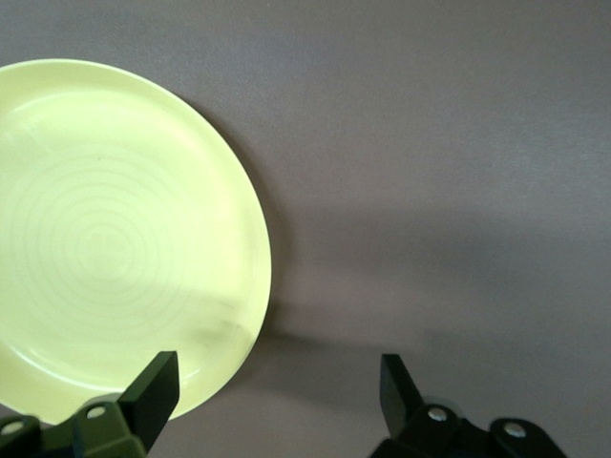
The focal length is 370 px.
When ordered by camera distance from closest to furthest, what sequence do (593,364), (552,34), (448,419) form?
(448,419), (552,34), (593,364)

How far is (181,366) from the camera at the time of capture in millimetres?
199

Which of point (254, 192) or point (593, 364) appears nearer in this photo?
point (254, 192)

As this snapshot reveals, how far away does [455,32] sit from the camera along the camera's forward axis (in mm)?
171

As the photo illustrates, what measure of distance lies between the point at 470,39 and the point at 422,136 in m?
0.05

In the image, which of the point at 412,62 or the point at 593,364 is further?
the point at 593,364

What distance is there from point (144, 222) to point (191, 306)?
0.05m

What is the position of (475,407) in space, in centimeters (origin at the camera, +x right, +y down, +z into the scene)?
(9.4, 10.0, 20.5)

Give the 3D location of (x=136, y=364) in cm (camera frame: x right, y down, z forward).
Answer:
(-9.4, 7.4, 20.2)

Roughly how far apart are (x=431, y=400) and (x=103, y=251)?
0.640 feet

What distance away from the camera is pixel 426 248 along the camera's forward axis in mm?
190

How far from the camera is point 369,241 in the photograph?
0.624ft

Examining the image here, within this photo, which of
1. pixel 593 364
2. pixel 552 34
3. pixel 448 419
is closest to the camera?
pixel 448 419

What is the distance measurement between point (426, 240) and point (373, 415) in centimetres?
10.4

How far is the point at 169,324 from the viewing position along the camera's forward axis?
0.20 meters

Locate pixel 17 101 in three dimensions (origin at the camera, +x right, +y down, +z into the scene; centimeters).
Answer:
(-13.9, -6.2, 17.5)

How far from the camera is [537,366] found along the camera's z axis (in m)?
0.20

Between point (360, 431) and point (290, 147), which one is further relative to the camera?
point (360, 431)

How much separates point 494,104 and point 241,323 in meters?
0.17

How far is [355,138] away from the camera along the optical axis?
18.1cm

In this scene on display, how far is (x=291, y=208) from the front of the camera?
18.8 centimetres

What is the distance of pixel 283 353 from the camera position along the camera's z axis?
203 mm

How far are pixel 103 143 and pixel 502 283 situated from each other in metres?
0.21
